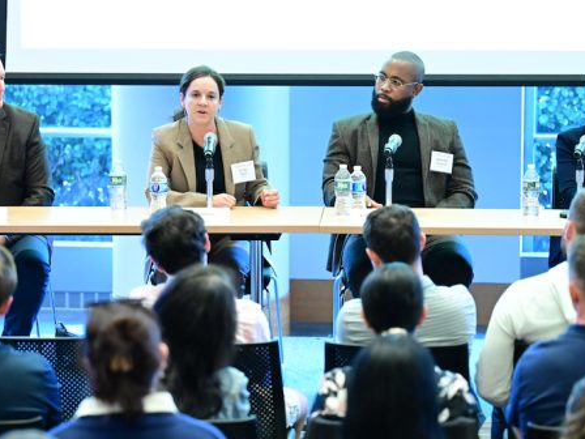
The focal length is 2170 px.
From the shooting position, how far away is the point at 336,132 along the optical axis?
944cm

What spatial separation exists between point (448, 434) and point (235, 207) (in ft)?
15.6

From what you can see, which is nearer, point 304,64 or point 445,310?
point 445,310

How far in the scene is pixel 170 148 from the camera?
359 inches

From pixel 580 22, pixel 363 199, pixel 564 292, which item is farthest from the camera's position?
pixel 580 22

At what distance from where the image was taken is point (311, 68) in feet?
34.3

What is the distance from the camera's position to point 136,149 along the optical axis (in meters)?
10.3

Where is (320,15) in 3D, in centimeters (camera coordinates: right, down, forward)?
(13, -98, 1041)

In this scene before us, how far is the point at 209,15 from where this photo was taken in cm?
1045

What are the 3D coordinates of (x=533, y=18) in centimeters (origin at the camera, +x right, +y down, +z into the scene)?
(114, -95, 1030)

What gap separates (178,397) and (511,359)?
1348mm

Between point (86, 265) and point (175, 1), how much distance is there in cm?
220

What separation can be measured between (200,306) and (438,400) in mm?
530

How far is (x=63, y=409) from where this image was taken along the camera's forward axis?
5433 mm

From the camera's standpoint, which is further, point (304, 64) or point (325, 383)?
point (304, 64)

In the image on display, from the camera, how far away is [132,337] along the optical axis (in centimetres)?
376

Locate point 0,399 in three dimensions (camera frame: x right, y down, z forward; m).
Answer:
(-0.62, 0.38, 4.58)

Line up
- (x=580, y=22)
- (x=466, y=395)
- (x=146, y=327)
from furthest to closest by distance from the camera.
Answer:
(x=580, y=22)
(x=466, y=395)
(x=146, y=327)

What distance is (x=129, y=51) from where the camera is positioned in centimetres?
1049

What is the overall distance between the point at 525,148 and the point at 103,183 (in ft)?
8.07

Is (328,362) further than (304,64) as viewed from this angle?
No

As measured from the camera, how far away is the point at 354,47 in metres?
10.4

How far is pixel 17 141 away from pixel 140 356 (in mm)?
5459
